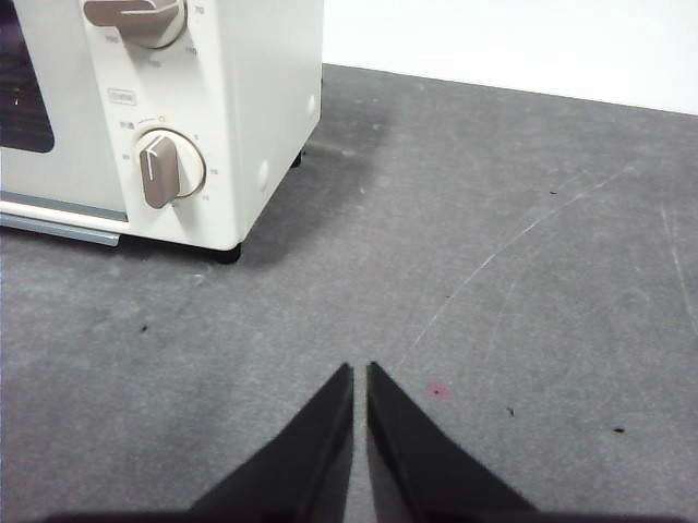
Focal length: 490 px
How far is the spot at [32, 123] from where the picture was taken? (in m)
Somewhere near 0.256 m.
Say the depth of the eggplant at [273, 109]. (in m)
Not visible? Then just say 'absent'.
absent
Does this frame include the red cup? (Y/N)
N
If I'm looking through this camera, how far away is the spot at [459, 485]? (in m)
0.070 m.
